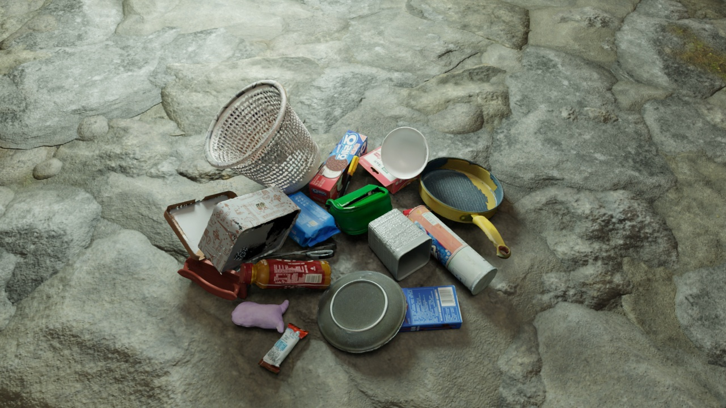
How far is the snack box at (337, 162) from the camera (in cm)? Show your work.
Edges: (362, 134), (315, 201)
Actual span across the view: about 19.7 cm
Span in the image = sqrt((362 - 315)^2 + (201 - 134)^2) = 82 px
Focal length: about 520 px
Depth = focal length * actual span / span in the image = 520 * 19.7 / 82 = 124.9 cm
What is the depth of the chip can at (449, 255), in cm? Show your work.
Edges: (408, 209), (487, 286)
Actual span across the view: about 23.2 cm
Span in the image = sqrt((487 - 408)^2 + (286 - 209)^2) = 110 px
Depth = focal length * actual span / span in the image = 520 * 23.2 / 110 = 109.7 cm
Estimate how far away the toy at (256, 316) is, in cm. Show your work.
Edges: (231, 314), (284, 322)
Actual span across the view: about 10.3 cm
Span in the image = sqrt((284 - 231)^2 + (322 - 314)^2) = 54 px
Depth = focal length * actual span / span in the image = 520 * 10.3 / 54 = 99.2 cm
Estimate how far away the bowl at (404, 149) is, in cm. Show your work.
Edges: (404, 126), (404, 179)
Actual span across the view: about 12.3 cm
Span in the image = 179 - 126 = 53 px
Depth = focal length * actual span / span in the image = 520 * 12.3 / 53 = 120.7 cm
